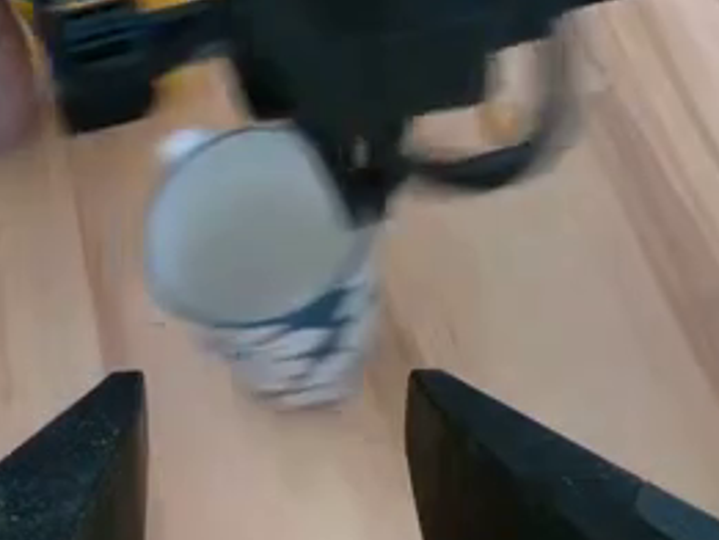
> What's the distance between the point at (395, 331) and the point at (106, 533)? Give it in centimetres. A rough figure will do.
34cm.
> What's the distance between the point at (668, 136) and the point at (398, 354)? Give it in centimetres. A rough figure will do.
17cm.
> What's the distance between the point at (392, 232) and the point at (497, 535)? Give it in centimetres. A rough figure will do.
36cm.
